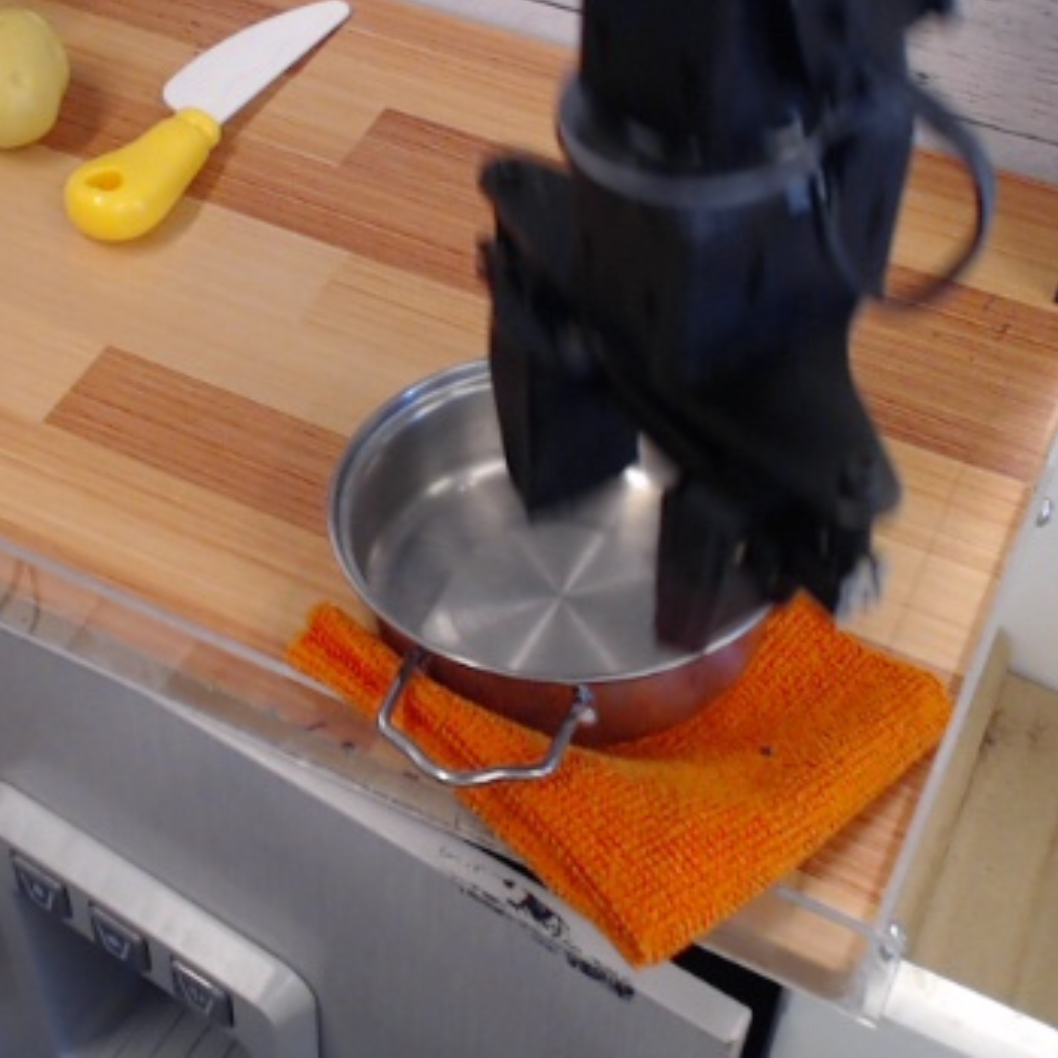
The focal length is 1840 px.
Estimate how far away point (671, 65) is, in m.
0.259
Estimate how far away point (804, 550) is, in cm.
29.8
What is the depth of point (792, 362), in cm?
30.1
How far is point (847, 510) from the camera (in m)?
0.280
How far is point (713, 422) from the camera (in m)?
0.296
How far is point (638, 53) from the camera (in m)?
0.264
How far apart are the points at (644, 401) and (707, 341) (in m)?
0.033
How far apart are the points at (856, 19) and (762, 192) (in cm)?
2.9
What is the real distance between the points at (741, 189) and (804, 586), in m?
0.075
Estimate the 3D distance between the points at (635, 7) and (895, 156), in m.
0.059
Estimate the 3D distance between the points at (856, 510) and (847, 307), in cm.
4.3
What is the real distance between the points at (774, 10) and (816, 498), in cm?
7.8
